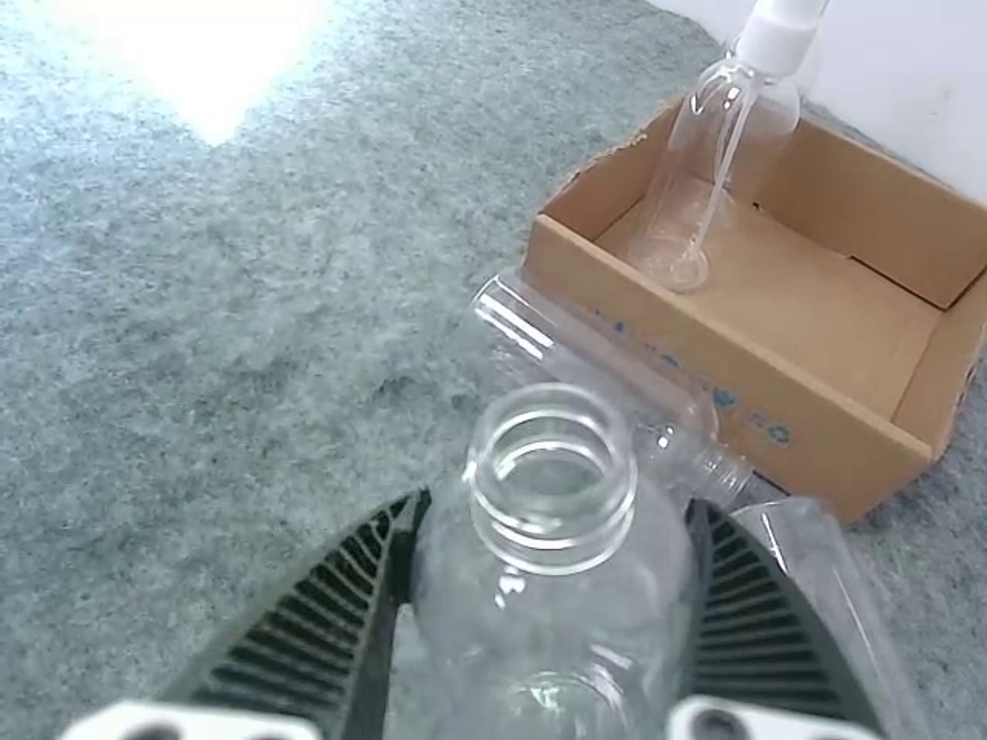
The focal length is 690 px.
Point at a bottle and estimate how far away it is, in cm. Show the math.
Position in the image: (737, 116)
Edges: (682, 107), (774, 160)
Span in pixels = sqrt((774 - 682)**2 + (160 - 107)**2) = 106 px
Physical span ~ 4.2 cm
Distance = focal length * physical span / span in pixels = 690 * 4.2 / 106 = 27.3 cm
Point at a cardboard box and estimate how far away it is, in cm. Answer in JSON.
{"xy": [830, 335], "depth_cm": 32.7}
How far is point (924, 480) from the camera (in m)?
0.289
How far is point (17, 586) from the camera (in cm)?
20.9
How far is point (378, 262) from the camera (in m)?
0.309
